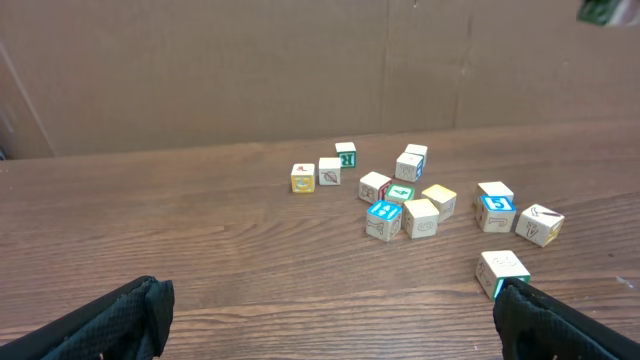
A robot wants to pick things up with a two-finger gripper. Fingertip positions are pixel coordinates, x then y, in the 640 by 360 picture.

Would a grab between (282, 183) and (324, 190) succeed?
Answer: Yes

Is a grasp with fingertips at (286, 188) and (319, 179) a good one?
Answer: No

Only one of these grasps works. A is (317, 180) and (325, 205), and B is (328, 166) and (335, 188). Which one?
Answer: B

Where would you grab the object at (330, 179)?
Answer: [[310, 168], [356, 183]]

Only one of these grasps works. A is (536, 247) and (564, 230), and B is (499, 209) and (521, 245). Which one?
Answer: A

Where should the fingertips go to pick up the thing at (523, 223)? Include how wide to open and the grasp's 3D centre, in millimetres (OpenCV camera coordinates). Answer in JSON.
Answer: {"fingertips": [[515, 215], [561, 252]], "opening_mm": 65, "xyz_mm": [237, 56, 354]}

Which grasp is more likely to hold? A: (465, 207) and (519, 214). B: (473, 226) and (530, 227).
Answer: A

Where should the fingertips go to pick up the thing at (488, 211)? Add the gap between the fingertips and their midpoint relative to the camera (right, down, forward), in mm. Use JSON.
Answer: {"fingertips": [[466, 210], [518, 214]], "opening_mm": 59, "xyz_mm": [205, 37, 389]}

